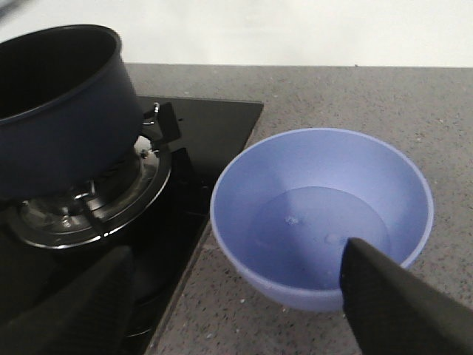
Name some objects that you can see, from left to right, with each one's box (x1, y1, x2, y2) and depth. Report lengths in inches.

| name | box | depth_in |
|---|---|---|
| black cooking pot | [0, 25, 143, 199] | 10.6 |
| black gas stove | [0, 97, 262, 355] | 14.2 |
| blue plastic bowl | [211, 129, 434, 311] | 12.6 |

